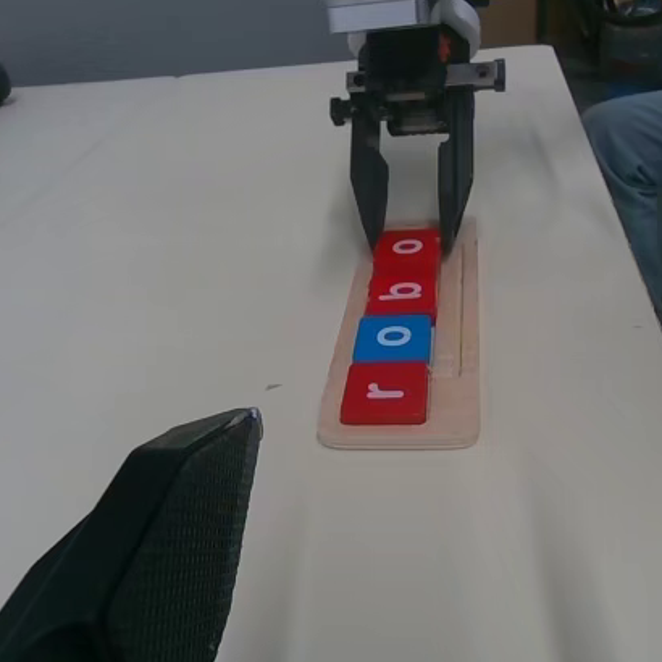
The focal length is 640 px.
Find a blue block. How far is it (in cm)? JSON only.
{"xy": [386, 338], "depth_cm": 26.2}
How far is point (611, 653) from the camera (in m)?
0.168
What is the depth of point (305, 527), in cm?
20.5
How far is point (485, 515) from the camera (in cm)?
20.3
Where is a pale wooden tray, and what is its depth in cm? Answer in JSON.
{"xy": [454, 418], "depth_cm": 23.3}
